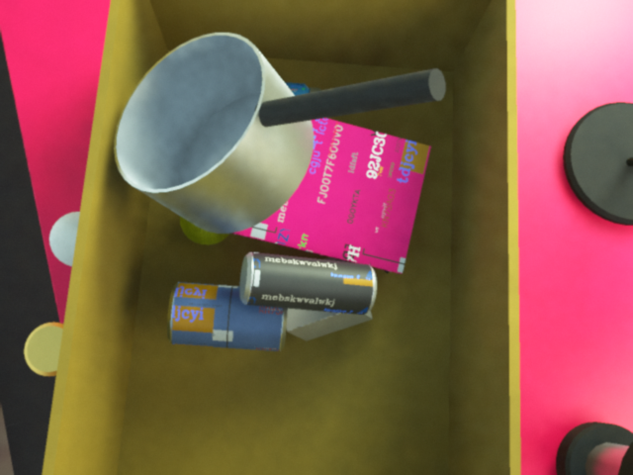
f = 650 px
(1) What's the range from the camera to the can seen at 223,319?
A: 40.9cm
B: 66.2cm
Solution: B
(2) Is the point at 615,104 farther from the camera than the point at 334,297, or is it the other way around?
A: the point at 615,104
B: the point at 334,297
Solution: A
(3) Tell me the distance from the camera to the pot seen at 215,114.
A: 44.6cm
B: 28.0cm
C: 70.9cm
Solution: C
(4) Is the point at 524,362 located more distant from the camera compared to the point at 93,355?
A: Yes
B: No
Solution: A
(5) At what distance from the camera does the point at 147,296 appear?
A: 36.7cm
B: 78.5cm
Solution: B
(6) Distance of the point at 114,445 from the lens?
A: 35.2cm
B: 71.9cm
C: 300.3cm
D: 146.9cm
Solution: B
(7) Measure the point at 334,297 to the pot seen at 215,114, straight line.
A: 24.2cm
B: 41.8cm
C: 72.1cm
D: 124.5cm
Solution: A
